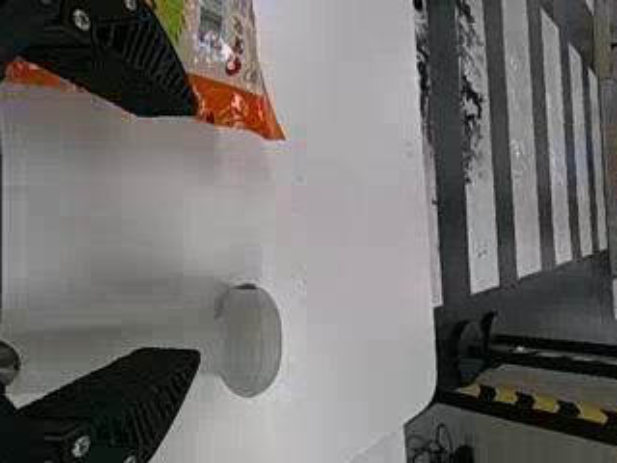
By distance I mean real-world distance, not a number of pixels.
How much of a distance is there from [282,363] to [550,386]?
7.116 feet

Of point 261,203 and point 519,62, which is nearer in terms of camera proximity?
point 261,203

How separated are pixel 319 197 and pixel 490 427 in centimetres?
214.3

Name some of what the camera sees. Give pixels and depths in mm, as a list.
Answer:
- white stand (251, 340): 241 mm

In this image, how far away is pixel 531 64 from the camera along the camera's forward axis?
315.0 cm

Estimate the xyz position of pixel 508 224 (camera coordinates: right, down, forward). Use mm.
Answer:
(1331, -45, 2668)

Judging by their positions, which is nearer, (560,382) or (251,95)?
(251,95)

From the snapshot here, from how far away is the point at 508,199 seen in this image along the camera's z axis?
2686 millimetres

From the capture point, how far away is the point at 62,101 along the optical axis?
249 millimetres

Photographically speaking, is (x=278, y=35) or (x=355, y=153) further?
(x=355, y=153)

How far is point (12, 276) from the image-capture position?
230mm

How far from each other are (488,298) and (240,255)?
2.400 metres

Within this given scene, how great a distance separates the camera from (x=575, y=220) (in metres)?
3.936

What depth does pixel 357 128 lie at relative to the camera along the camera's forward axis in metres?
0.428

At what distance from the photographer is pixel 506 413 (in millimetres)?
1216

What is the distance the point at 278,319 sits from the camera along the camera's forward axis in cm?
25.6

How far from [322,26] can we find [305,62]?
0.050 metres

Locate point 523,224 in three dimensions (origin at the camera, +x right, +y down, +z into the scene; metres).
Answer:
(1.546, -0.049, 2.866)
